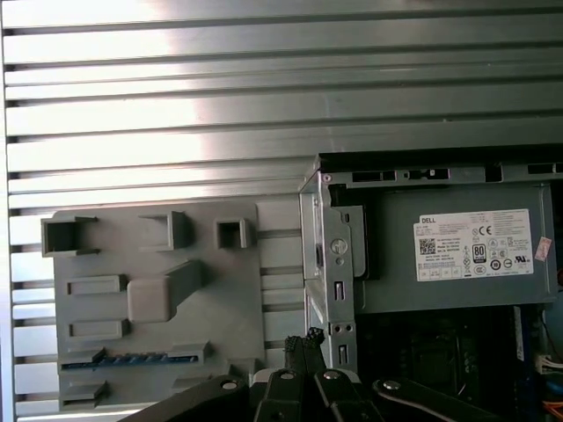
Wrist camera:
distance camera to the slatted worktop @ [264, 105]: 38 cm
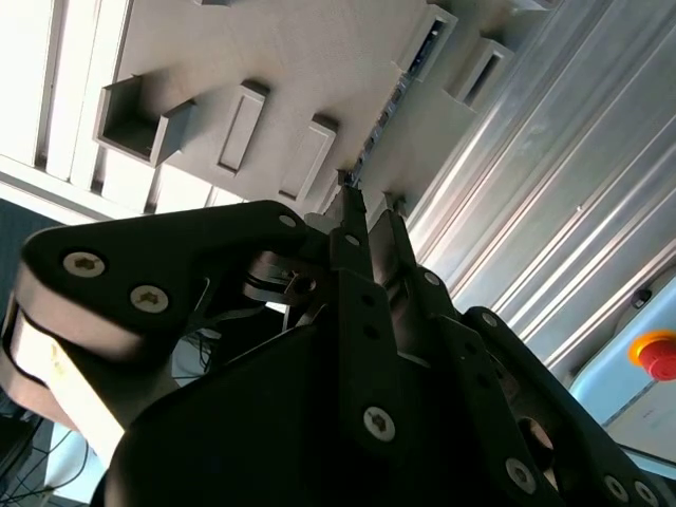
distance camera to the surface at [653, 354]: 30 cm
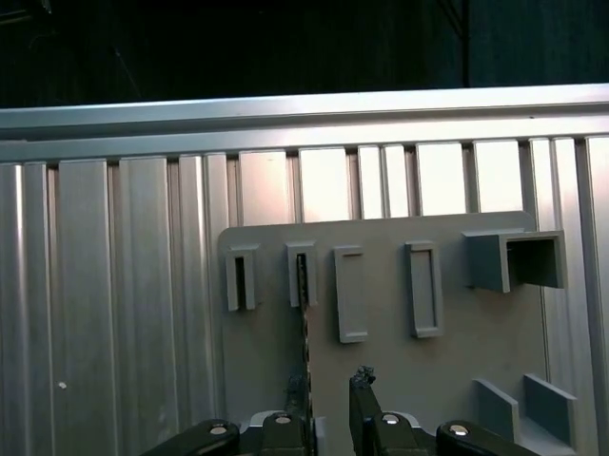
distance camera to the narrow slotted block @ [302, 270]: 22 cm
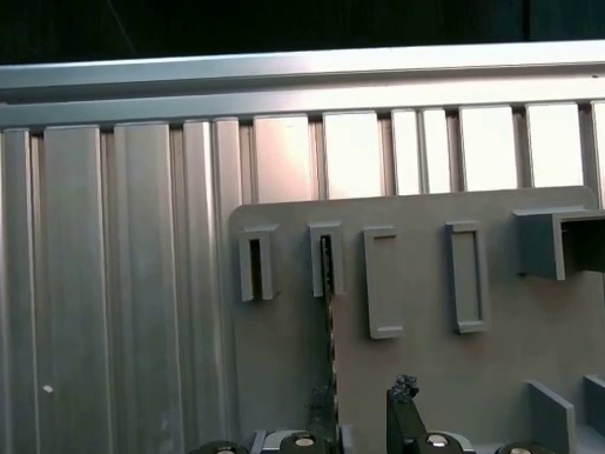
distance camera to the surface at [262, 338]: 26 cm
